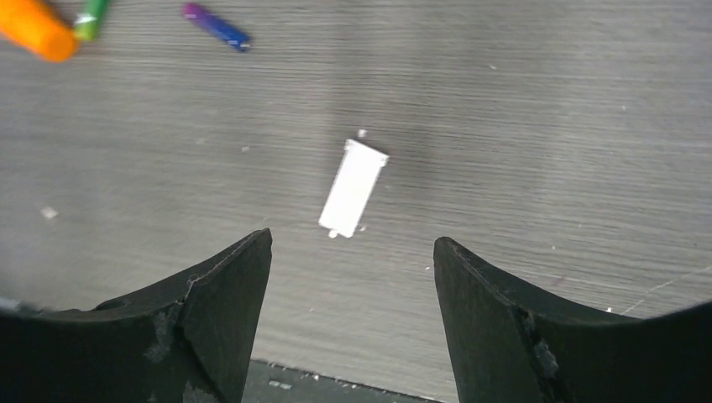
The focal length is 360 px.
Moving straight along its axis, the tool tip reaches the level of the green battery located at <87, 24> after 15.5 cm.
The orange marker located at <30, 24> lies ahead of the gripper tips, along the gripper axis, by 14.6 cm.
